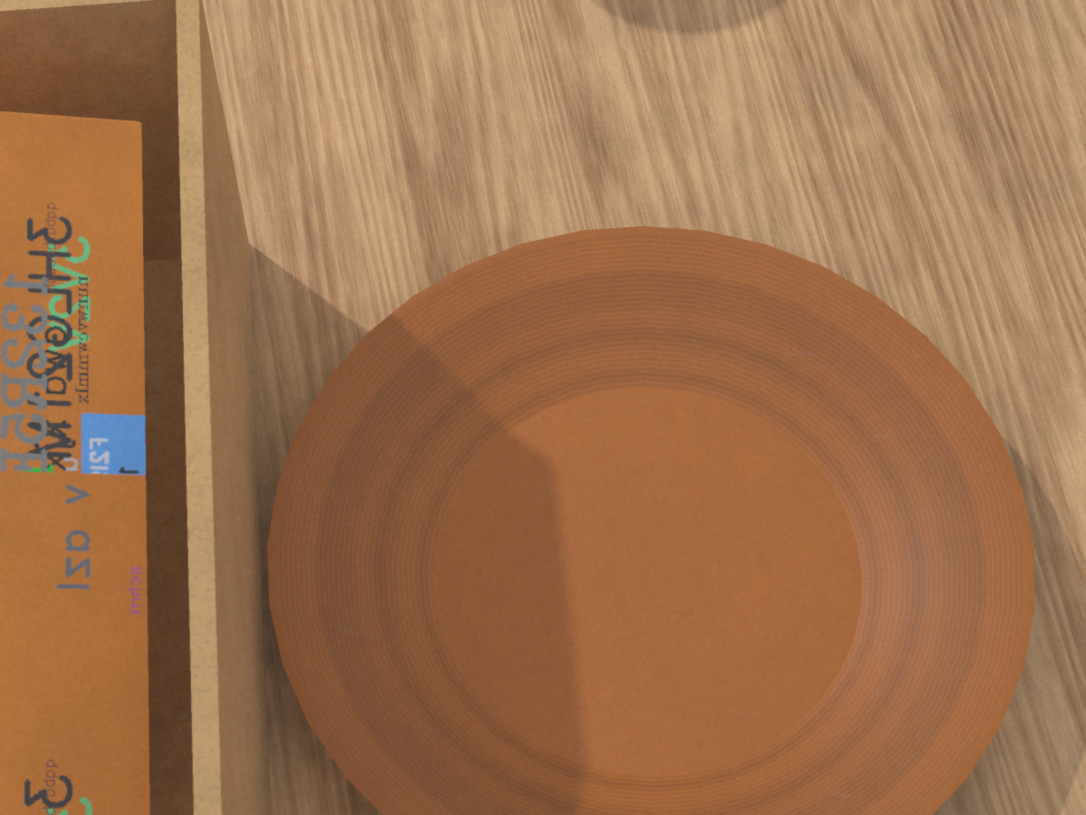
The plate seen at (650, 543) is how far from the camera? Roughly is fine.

0.65 meters

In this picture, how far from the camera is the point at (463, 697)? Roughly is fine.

0.62 meters

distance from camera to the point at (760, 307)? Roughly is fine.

0.67 meters

